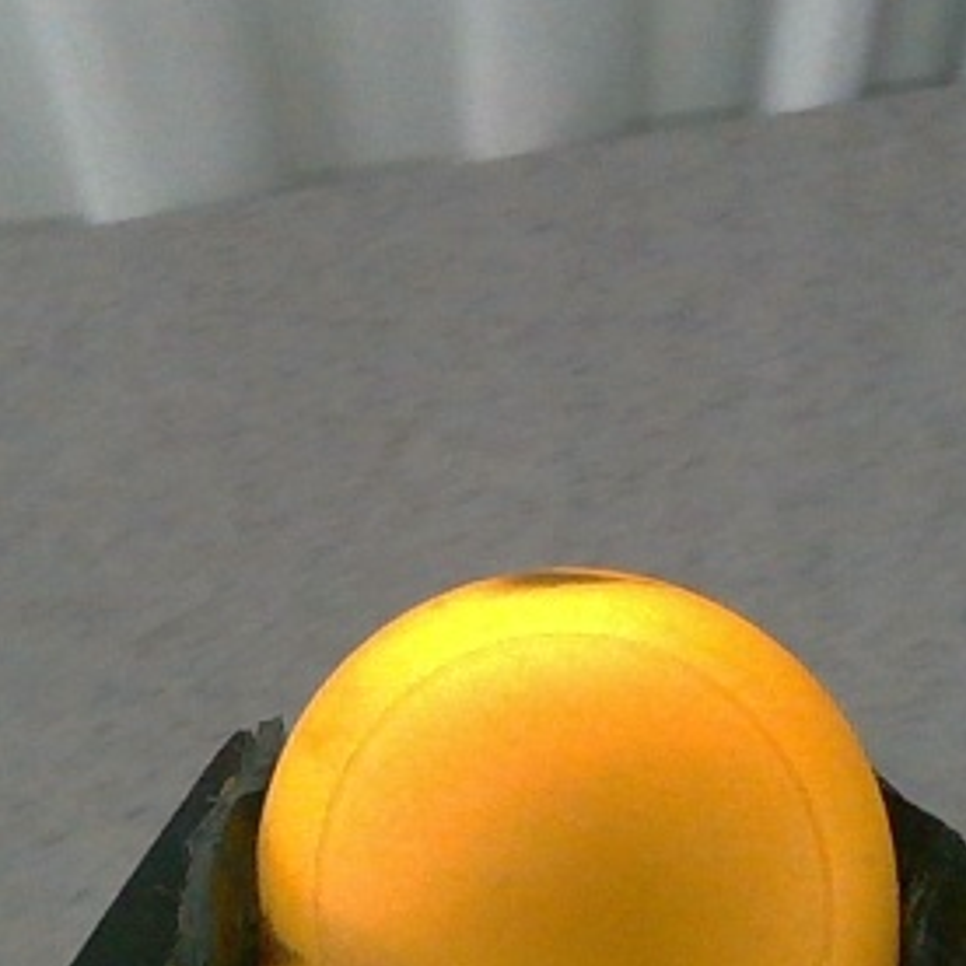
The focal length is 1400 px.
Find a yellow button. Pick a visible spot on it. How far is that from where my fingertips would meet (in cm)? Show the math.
Where the fingertips would meet: pixel (506, 755), depth: about 10.2 cm
Yellow button: pixel (582, 880), depth: about 7.8 cm
Forward = object depth - fingertip depth = 7.8 - 10.2 = -2.4 cm
Right of the fingertips: about 0.2 cm
Down from the fingertips: about 0.2 cm
Total distance = sqrt(forward^2 + right^2 + down^2) = sqrt((-2.4)^2 + 0.2^2 + 0.2^2) = 2.4 cm
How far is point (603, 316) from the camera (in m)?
0.460
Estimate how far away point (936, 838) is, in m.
0.083
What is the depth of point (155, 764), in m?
0.355
